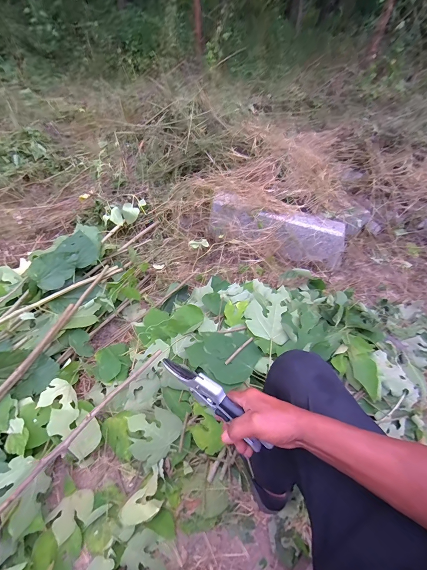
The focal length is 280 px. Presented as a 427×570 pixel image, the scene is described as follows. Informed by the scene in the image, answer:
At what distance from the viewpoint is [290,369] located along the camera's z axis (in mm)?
432

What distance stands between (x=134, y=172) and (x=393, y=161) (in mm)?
1510

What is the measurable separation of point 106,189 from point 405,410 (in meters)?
1.404

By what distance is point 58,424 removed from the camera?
659 mm

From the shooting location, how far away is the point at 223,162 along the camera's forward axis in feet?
4.891

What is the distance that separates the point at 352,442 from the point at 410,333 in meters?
0.930

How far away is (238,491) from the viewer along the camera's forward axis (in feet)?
2.294

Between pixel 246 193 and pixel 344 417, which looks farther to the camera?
pixel 246 193

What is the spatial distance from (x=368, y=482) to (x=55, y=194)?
5.740ft

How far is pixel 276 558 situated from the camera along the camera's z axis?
2.050 ft

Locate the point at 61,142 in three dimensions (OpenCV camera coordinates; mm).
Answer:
(-1044, -973, 1893)

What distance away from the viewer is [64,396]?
0.696 meters

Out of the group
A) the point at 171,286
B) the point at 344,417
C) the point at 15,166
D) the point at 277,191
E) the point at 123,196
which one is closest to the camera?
the point at 344,417

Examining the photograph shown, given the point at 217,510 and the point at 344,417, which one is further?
the point at 217,510

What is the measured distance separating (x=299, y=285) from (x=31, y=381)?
3.202ft

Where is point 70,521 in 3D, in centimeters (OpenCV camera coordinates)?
(-32.6, 53.6, 62.8)

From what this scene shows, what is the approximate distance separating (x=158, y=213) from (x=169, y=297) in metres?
0.458

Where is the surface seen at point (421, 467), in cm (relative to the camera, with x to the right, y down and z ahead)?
(23.4, 20.5, 31.2)

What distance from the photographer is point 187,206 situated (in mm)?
1259

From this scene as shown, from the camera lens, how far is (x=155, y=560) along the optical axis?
60.0cm

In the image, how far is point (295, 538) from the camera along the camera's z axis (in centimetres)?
63.2

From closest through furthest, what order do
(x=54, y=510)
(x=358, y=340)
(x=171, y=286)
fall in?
(x=54, y=510)
(x=358, y=340)
(x=171, y=286)

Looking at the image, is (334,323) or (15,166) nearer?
(334,323)
